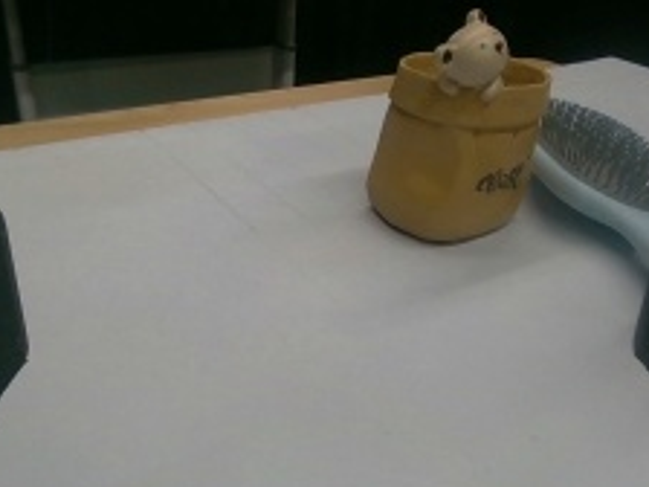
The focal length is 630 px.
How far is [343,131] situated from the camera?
44.9 cm

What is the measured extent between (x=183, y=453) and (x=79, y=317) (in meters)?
0.083

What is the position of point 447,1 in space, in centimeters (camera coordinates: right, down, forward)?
(29.4, -58.0, 155.0)

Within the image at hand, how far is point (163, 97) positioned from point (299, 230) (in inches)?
61.95

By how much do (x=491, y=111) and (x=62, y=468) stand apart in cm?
22.4

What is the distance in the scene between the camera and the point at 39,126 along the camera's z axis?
0.449 metres

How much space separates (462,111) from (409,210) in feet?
0.176

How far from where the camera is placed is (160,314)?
24.9cm

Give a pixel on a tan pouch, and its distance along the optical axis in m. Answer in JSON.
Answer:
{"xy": [453, 155], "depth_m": 0.294}

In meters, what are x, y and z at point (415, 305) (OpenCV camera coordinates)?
(0.039, 0.027, 0.270)

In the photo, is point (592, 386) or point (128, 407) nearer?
point (128, 407)

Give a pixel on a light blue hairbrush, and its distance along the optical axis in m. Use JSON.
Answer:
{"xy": [612, 155], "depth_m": 0.350}

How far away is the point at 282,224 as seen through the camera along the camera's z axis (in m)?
0.324

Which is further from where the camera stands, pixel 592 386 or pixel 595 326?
pixel 595 326

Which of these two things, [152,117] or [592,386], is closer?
[592,386]

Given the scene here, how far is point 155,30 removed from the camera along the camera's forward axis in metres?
1.690

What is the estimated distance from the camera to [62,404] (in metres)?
0.203

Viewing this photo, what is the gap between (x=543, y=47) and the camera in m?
1.628

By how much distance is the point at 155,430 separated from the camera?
197 mm
